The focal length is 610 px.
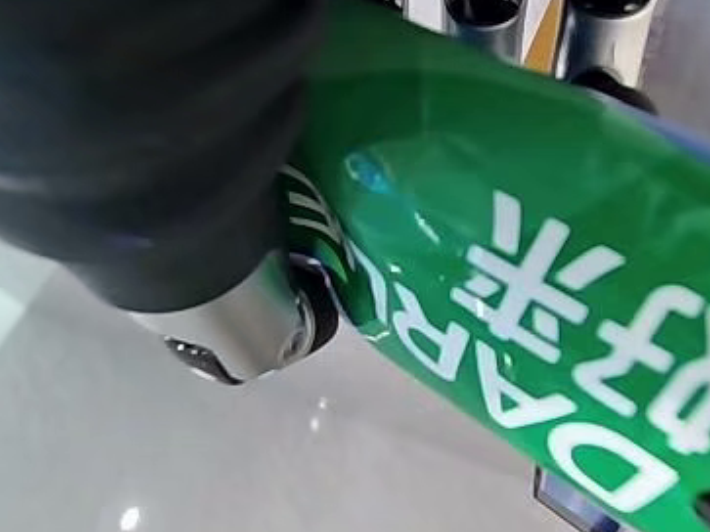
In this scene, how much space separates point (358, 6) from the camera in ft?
0.300

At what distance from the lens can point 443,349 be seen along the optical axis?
92 millimetres

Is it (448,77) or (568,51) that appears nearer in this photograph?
(448,77)

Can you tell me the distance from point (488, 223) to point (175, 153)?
0.039 meters

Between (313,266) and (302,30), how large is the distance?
4.1 centimetres

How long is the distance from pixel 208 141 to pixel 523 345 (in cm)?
4.8

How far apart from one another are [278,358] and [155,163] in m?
0.045

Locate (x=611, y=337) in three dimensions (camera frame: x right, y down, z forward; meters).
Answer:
(0.032, 0.009, 0.074)

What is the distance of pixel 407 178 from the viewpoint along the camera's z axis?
84 millimetres

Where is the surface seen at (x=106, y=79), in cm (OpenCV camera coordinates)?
(-2.1, -1.6, 5.7)

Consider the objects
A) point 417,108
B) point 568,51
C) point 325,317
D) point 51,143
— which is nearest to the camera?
point 51,143

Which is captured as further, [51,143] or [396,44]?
[396,44]

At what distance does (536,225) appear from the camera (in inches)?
3.03

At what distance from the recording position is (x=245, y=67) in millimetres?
65

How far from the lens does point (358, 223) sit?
0.293 ft

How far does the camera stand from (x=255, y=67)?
0.066m

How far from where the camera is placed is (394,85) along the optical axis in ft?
0.280

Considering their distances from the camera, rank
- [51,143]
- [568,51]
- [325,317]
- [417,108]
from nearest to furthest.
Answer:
1. [51,143]
2. [417,108]
3. [325,317]
4. [568,51]

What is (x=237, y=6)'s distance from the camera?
0.060 meters

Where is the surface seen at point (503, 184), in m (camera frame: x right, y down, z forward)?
(0.019, -0.011, 0.079)
